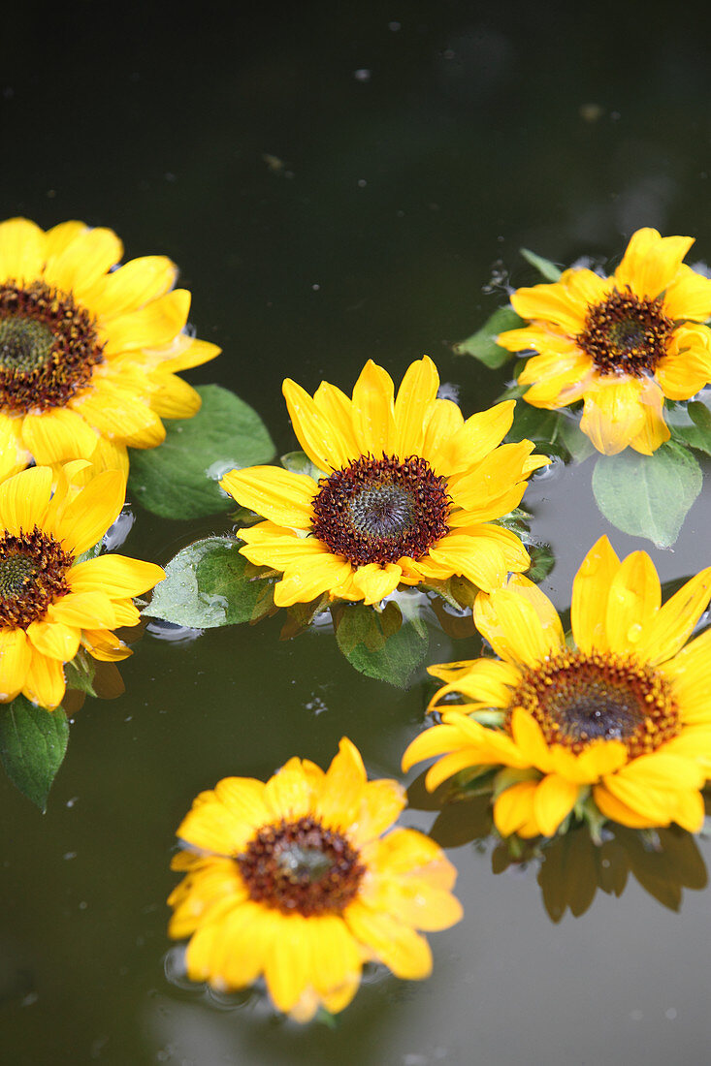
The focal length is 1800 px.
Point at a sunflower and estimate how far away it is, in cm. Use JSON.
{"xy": [386, 490], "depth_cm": 58.7}
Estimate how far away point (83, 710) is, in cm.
57.2
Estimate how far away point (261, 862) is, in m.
0.511
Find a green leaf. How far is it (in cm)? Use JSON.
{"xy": [199, 457], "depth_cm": 63.6}
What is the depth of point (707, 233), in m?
0.686
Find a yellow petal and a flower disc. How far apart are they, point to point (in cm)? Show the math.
Yellow petal: pixel (593, 597), depth: about 55.6 cm
Flower disc: pixel (598, 701), depth: about 53.6 cm
Gap in the image plane: about 3.0 cm
Depth gap = 55.6 - 53.6 = 2.0 cm
Total distance = sqrt(gap in the image plane^2 + depth gap^2) = sqrt(3.0^2 + 2.0^2) = 3.6 cm
